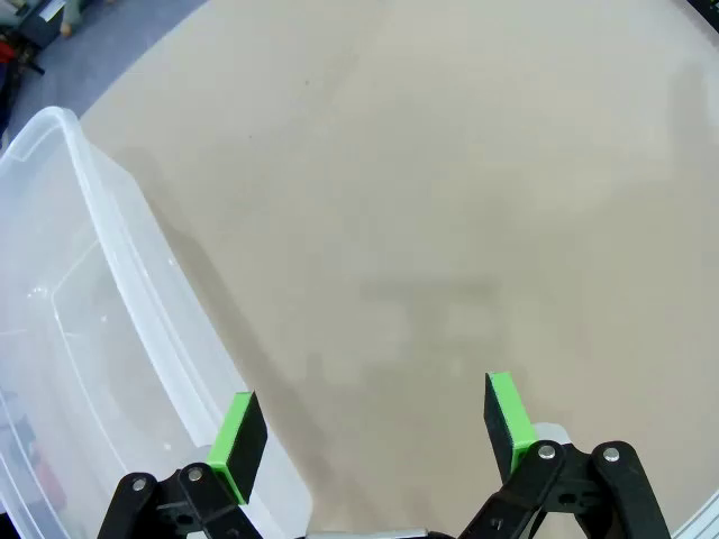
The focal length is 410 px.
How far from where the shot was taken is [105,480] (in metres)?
0.268

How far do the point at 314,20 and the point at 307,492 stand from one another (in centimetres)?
34.9

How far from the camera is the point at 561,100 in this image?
0.244 metres

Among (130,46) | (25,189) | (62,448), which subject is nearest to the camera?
(25,189)

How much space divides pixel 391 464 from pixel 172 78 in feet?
1.141

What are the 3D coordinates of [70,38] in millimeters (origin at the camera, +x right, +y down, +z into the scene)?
(-1775, -1457, 1734)

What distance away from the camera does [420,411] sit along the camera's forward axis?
0.237m

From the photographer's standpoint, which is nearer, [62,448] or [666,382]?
[666,382]

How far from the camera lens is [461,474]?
228mm

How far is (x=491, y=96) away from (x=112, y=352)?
0.341 metres

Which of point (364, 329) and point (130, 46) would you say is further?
point (130, 46)

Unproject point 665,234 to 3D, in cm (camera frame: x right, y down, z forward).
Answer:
(21.0, -2.8, 22.2)

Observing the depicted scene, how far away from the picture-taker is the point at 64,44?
173.8cm

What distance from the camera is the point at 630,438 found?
0.692 ft

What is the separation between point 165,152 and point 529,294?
0.286m

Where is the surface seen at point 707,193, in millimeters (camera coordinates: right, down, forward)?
(258, -61, 217)

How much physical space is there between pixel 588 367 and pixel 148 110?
1.275 feet

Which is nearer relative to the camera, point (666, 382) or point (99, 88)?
point (666, 382)

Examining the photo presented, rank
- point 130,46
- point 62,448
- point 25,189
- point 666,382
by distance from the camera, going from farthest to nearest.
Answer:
point 130,46 → point 62,448 → point 25,189 → point 666,382

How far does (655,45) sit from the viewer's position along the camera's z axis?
0.233 meters

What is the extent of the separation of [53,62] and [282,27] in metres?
2.573

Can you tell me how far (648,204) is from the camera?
0.226 meters

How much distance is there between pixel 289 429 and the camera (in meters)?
0.248
